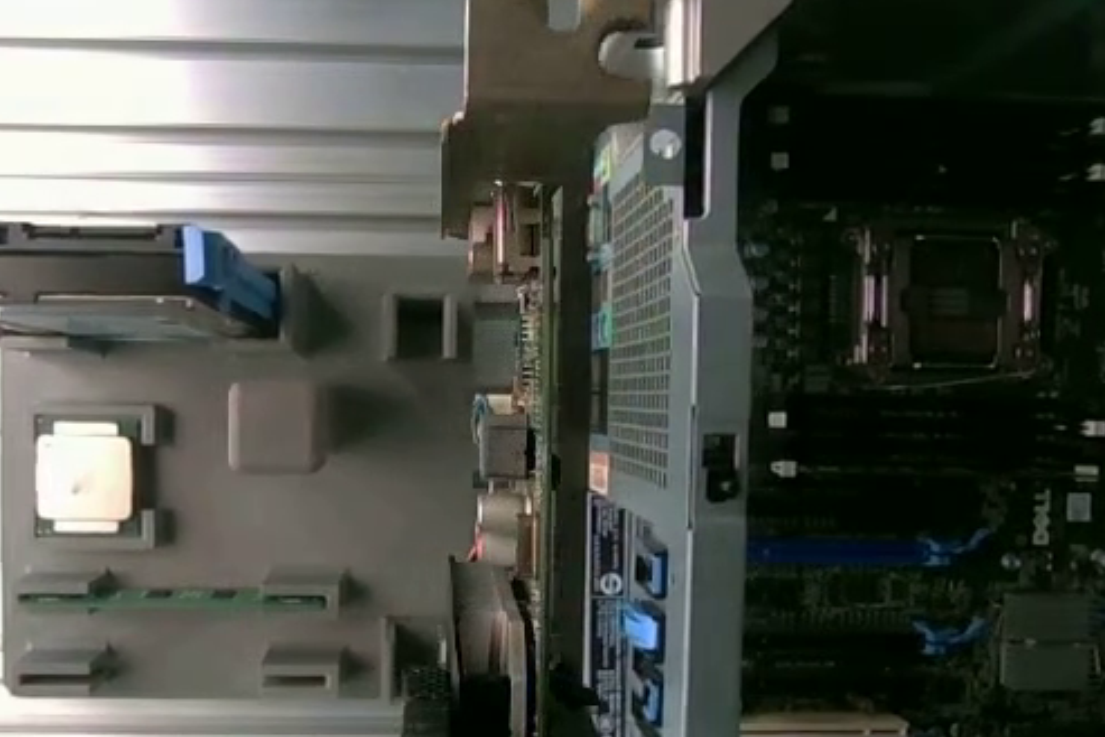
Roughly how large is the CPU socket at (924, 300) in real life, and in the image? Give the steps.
Actual span ~ 8.6 cm
Edges: (857, 300), (1041, 300)
Apparent span = 1041 - 857 = 184 px
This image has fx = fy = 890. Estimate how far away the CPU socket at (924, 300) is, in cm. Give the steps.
Distance = focal length * actual span / apparent span = 890 * 8.6 / 184 = 41.6 cm
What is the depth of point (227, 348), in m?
0.386
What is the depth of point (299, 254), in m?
0.407
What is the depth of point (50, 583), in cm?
38.4
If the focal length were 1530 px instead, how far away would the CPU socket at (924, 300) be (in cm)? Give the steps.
Distance = focal length * actual span / apparent span = 1530 * 8.6 / 184 = 71.5 cm
